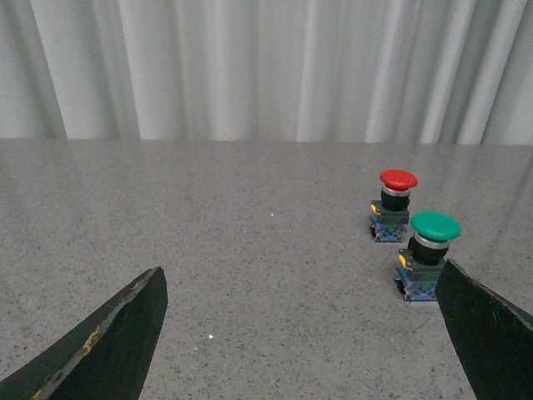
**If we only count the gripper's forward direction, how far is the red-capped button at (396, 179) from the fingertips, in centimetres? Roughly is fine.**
23cm.

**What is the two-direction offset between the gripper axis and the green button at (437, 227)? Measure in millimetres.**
Right: 130mm and down: 80mm.

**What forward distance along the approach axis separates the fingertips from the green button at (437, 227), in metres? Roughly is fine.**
0.15m.

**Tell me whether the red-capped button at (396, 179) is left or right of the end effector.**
Right.

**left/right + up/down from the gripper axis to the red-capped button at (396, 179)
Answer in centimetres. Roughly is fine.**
Right: 13cm and down: 8cm.

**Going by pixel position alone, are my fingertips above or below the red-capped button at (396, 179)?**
Below.

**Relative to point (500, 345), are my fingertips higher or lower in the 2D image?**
Higher.

